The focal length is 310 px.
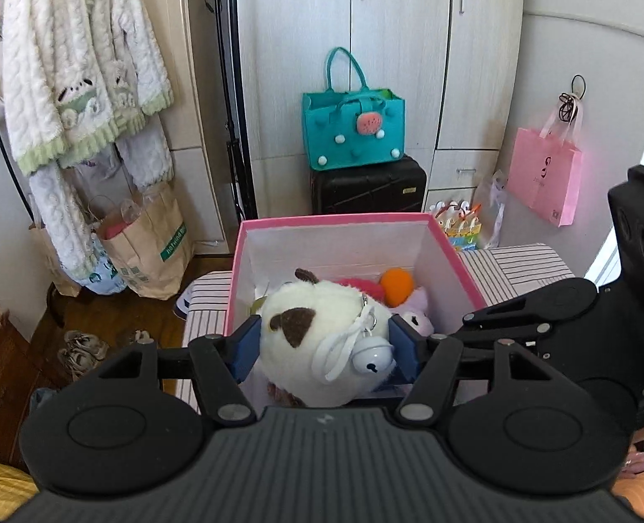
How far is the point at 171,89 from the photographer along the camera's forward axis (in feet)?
2.839

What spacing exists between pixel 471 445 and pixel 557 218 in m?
1.051

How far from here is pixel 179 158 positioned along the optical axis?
41.36 inches

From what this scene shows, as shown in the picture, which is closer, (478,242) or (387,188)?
(387,188)

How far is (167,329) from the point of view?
1.071m

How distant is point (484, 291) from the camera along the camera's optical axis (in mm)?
383

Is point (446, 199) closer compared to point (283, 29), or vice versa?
point (283, 29)

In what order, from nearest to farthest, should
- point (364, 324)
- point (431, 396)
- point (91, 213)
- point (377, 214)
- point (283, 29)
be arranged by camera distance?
point (431, 396)
point (364, 324)
point (377, 214)
point (283, 29)
point (91, 213)

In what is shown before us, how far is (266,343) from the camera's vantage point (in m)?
0.137

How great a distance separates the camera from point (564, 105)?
0.674m

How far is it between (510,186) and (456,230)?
0.299 meters

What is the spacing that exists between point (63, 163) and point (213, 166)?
0.661 meters

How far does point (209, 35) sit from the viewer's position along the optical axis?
87.7 cm

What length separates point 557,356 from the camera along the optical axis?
10.8 cm

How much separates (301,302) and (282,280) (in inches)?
8.62

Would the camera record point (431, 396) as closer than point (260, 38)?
Yes

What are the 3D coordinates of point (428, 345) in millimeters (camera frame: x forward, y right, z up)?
(116, 42, -34)

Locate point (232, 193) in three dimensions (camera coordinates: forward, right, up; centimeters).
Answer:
(131.0, -39.4, 29.7)

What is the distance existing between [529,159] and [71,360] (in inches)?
72.28

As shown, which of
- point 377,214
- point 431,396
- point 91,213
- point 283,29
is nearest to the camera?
point 431,396

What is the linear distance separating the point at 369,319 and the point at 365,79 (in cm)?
95.7

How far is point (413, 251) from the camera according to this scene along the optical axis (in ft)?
1.153

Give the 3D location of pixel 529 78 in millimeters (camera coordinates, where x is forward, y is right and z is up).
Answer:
(843, 805, 698)
